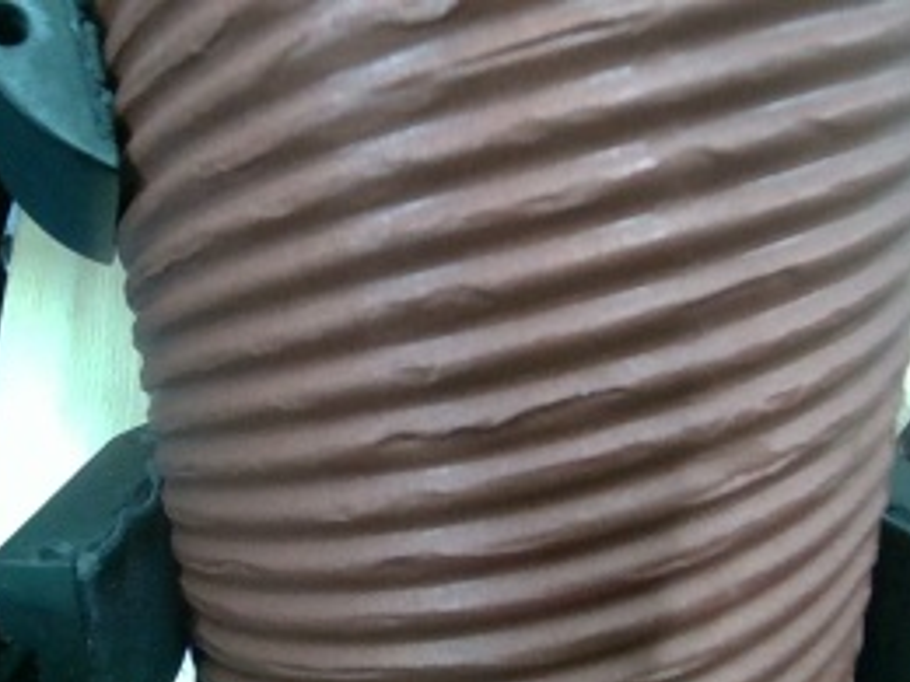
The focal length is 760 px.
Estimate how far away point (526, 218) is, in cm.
4.7
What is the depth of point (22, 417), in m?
0.244
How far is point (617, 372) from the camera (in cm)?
4.9
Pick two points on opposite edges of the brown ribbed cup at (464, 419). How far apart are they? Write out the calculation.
Real size ≈ 6.1 cm
Opposite edges: (152, 419), (890, 419)
Apparent size = 890 - 152 = 738 px
